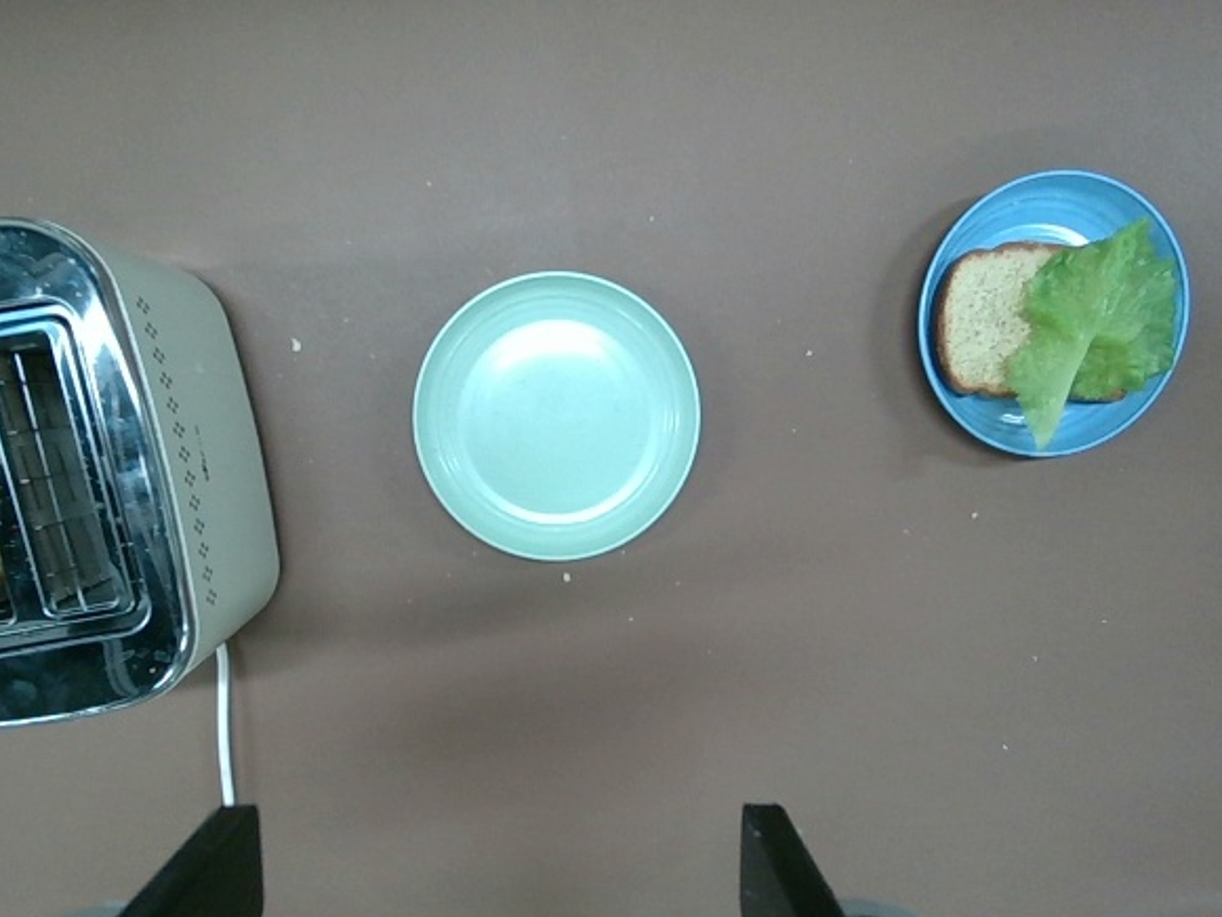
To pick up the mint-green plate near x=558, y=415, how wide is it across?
200 mm
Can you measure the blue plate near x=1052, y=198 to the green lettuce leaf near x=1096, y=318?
94 mm
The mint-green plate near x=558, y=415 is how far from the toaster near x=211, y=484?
236 mm
